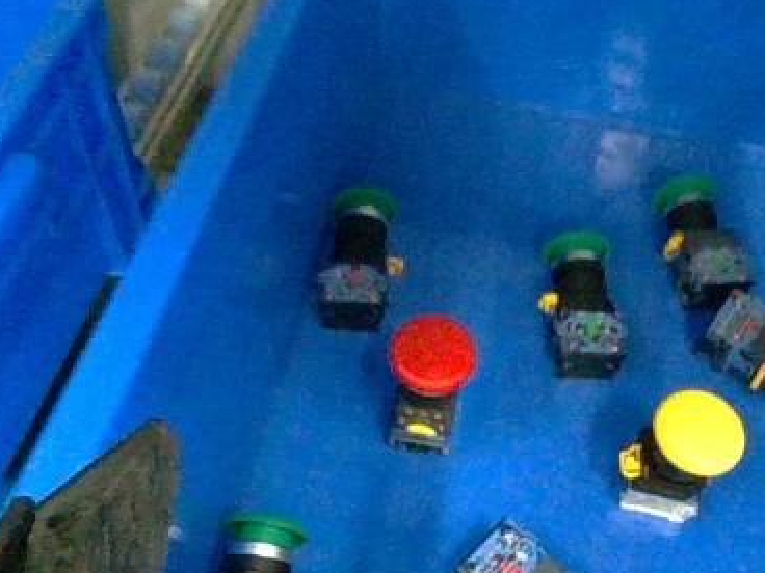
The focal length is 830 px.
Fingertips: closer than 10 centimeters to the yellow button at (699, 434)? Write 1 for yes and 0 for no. 0
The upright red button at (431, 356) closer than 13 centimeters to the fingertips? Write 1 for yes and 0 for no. 0
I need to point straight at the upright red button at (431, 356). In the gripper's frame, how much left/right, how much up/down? left: 1.0 centimeters, down: 14.8 centimeters
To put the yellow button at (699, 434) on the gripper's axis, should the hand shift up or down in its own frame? down
